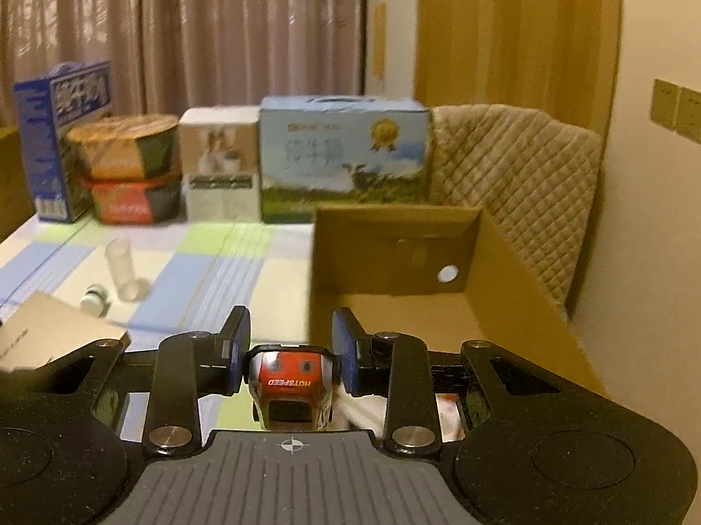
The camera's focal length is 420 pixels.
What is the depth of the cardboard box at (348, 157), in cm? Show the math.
Physical size: about 28.1 cm
Edge pixels: (261, 160), (428, 156)
Size in pixels = sqrt((428 - 261)^2 + (160 - 156)^2) = 167 px
Depth = focal length * physical size / size in pixels = 420 * 28.1 / 167 = 70.7 cm
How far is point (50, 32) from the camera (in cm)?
149.3
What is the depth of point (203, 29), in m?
1.511
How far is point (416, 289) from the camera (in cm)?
53.1
